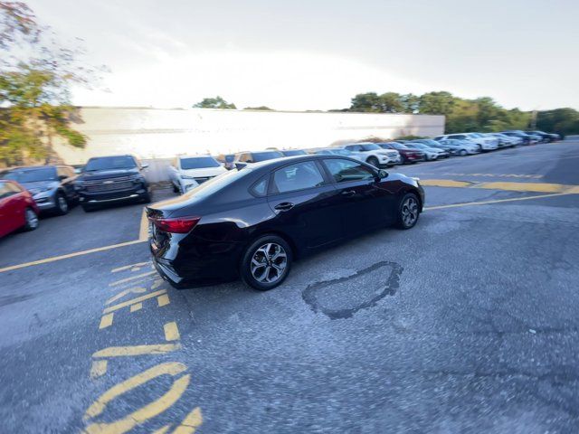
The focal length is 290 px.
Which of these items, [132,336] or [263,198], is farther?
[263,198]

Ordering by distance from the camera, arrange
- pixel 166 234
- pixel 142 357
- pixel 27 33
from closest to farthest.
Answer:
pixel 142 357, pixel 166 234, pixel 27 33

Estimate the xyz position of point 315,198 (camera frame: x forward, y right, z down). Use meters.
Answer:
(3.97, 0.35, -0.25)

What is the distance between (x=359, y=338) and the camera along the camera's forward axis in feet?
8.60

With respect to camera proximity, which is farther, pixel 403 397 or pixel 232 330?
pixel 232 330

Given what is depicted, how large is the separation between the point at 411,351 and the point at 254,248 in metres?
1.90

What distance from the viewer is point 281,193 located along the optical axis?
3791 mm

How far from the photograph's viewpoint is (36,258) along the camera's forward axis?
5.50 metres

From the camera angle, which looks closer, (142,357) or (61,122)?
(142,357)

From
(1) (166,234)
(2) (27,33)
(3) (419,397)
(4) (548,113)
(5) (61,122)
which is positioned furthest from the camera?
(4) (548,113)

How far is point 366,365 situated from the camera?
2.32 meters

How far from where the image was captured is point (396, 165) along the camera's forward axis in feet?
60.4

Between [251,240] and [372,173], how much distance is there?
2518mm

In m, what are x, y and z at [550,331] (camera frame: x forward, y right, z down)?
(2.53, 2.26, 0.99)

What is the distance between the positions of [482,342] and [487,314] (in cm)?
47

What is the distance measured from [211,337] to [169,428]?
36.4 inches

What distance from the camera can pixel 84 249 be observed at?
5.77 metres

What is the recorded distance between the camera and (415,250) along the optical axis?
446 centimetres

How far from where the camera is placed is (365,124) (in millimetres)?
39000

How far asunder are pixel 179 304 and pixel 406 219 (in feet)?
13.3

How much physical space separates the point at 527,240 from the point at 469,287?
7.19ft

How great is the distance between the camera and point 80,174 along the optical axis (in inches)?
377

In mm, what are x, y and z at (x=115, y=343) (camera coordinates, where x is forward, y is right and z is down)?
(2824, -1685, 1221)
